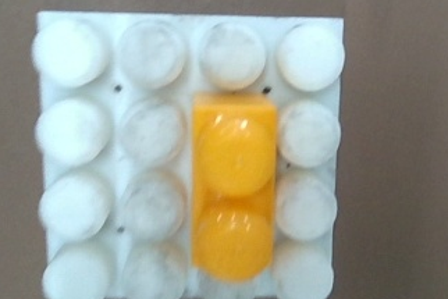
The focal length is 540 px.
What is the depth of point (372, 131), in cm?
24.7
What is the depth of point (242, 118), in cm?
18.2
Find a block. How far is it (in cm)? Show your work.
Pixel: (234, 185)
Opposite edges: (194, 188), (274, 188)
Span in the image = 274 - 194 = 80 px
Physical span ≈ 2.9 cm
Distance = focal length * physical span / span in the image = 540 * 2.9 / 80 = 19.6 cm
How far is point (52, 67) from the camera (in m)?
0.209
